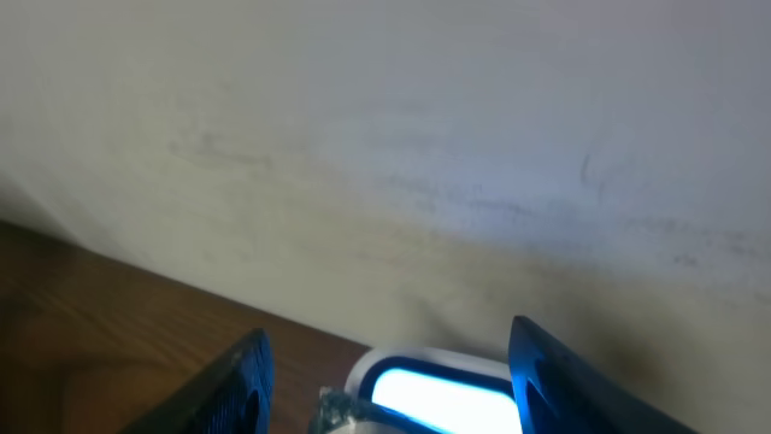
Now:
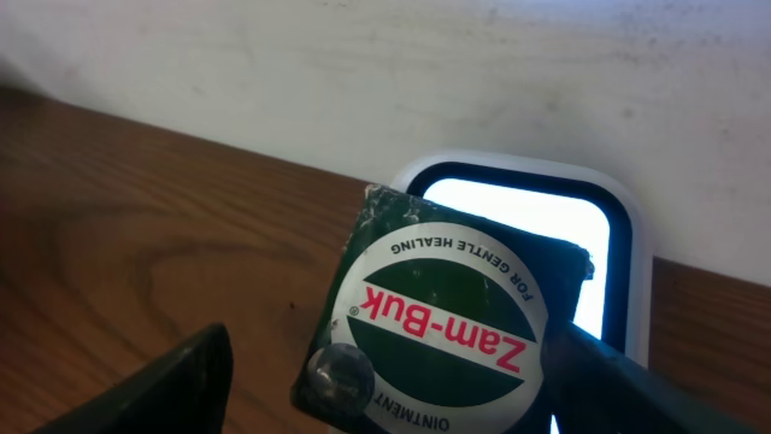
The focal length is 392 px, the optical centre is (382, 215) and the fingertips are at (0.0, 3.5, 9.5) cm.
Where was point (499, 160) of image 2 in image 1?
[437, 356]
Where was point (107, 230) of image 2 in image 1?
[111, 385]
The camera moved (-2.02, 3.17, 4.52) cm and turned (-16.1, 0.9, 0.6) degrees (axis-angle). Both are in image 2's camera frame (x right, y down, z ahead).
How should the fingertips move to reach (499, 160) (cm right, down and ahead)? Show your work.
In image 1: (437, 356)
Lens distortion: small
With the camera's turn undone = (437, 356) rotated by (16.1, -0.9, -0.6) degrees = (429, 240)
Shift in y = 240 - 160 = 80 px
Pixels from centre = 240 - 215 = 25 px
Depth = (focal length * move down - pixels from centre * move ahead) / shift = (392 * 3.17 - 25 * 4.52) / 80 = (1242.64 - 113) / 80 = 1129.64 / 80 = 14.1 cm
Right of the camera = (x - centre x) * depth / focal length = (499 - 382) * 14.1 / 392 = 4.2 cm
Down from the camera = (y - centre y) * depth / focal length = (160 - 215) * 14.1 / 392 = -2.0 cm
Offset = (right, down, depth) - fingertips = (4.2, -2.0, 14.1) - (0.0, 3.5, 9.5) = (4.2, -5.5, 4.6) cm
Between the fingers? no
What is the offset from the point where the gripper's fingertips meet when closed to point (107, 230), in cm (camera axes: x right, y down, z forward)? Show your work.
In image 1: (111, 385)
Lens distortion: small
With the camera's turn undone = (111, 385) rotated by (16.1, -0.9, -0.6) degrees = (124, 269)
Shift in y = 269 - 230 = 39 px
Pixels from centre = 269 - 215 = 54 px
Depth = (focal length * move down - pixels from centre * move ahead) / shift = (392 * 3.17 - 54 * 4.52) / 39 = (1242.64 - 244.08) / 39 = 998.56 / 39 = 25.6 cm
Right of the camera ≈ -18.2 cm
Down from the camera ≈ 1.0 cm
Offset = (right, down, depth) - fingertips = (-18.2, 1.0, 25.6) - (0.0, 3.5, 9.5) = (-18.2, -2.5, 16.1) cm
Between the fingers? no
